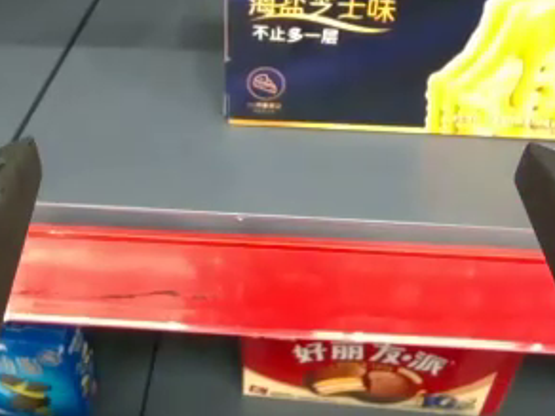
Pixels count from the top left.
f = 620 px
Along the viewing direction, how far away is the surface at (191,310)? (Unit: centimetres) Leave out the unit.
25.1
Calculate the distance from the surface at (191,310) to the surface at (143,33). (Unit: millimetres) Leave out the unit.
180
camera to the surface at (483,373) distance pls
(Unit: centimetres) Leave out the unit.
61.0
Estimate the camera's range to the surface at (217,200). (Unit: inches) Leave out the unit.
9.9
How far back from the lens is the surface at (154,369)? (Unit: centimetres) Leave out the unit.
66.2
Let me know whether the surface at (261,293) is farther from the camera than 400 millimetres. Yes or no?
No
